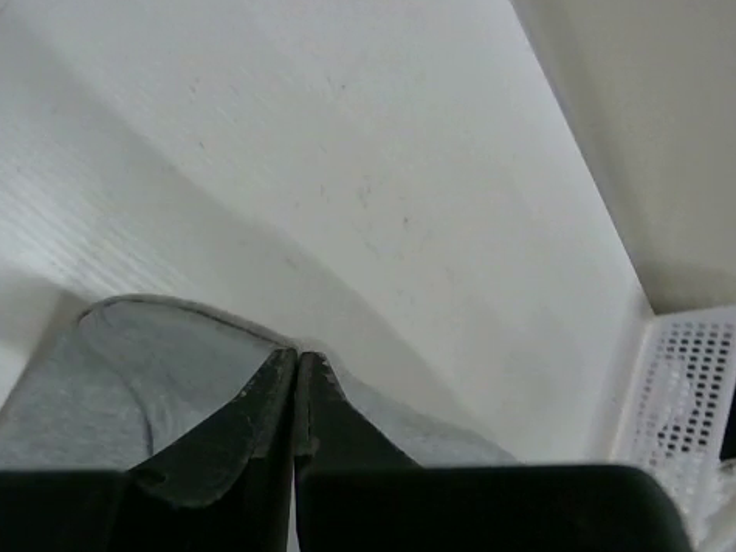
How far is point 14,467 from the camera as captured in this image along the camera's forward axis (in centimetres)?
20.9

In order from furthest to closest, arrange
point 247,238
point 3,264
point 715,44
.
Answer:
1. point 715,44
2. point 247,238
3. point 3,264

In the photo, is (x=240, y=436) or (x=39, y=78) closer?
(x=240, y=436)

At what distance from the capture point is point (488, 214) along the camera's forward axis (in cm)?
45.4

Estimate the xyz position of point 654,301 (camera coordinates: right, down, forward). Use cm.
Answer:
(35.3, 3.2, 77.5)

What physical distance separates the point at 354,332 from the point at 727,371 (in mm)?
516

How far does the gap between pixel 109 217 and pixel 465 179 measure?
0.861ft

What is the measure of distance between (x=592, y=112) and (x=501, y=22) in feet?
0.513

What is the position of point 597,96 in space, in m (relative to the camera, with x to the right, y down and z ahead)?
(0.197, -0.154, 0.545)

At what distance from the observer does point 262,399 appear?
4.19 inches

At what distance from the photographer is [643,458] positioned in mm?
682

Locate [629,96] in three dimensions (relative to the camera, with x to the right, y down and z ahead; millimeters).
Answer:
(220, -150, 533)

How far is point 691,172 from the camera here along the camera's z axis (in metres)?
0.586

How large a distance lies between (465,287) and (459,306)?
0.049 feet

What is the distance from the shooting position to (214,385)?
0.890 ft

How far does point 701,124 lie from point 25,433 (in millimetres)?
549

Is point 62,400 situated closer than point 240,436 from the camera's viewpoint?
No

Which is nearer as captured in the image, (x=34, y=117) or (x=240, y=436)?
(x=240, y=436)

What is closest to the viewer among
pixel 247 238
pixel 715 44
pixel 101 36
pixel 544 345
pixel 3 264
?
pixel 3 264

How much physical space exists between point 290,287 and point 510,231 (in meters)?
0.232

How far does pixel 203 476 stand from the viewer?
0.236 ft

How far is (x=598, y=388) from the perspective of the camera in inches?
25.88

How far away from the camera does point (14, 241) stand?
0.205 metres
